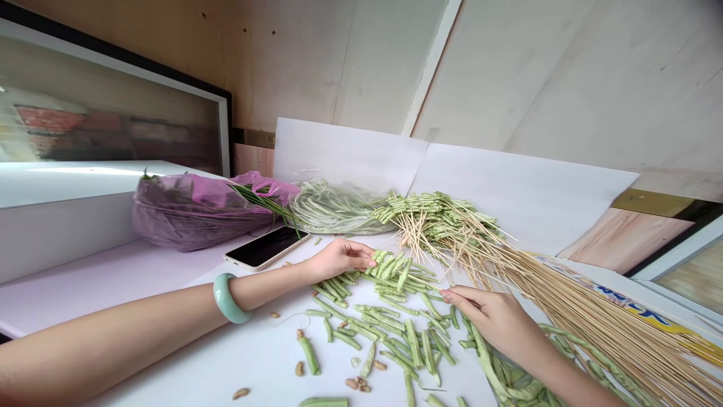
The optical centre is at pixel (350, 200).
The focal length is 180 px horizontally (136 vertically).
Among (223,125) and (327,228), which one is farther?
(223,125)

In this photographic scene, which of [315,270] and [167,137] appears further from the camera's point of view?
[167,137]

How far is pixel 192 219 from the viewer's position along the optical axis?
0.909 feet

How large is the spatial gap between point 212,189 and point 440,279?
0.46m

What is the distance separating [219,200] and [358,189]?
0.34 m

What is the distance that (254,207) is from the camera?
1.158 feet

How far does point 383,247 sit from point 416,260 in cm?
8.0

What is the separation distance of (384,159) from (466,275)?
1.524 feet

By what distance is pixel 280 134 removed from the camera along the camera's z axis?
61.8cm

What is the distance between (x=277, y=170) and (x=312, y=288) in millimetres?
561

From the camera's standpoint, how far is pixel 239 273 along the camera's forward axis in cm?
28.0

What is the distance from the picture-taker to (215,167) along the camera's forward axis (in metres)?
0.66

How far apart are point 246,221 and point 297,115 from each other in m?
0.51

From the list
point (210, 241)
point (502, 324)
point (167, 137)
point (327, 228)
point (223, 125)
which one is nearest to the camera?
point (502, 324)

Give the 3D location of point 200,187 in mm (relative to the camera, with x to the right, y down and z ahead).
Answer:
(-219, -25, 257)

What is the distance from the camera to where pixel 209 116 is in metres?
0.58

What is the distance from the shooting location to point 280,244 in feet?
1.69

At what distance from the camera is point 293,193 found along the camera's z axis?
1.577ft

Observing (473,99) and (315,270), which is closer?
(315,270)

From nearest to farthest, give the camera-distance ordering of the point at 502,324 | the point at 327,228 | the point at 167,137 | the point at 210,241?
the point at 502,324 < the point at 210,241 < the point at 327,228 < the point at 167,137

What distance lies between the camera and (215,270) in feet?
0.93

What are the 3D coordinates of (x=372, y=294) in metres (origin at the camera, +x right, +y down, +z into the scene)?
(0.035, 0.203, 0.285)

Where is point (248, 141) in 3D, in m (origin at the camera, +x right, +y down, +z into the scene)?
(-0.413, -0.318, 0.709)
